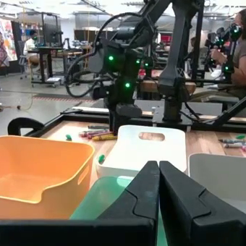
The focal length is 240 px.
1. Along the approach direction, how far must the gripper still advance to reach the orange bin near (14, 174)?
The remaining forward travel before the fingers are even with the orange bin near (14, 174) is 299 mm.
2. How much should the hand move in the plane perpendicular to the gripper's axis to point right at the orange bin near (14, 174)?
In the plane perpendicular to the gripper's axis, the tool must move to align with the orange bin near (14, 174) by 250 mm left and 174 mm down.
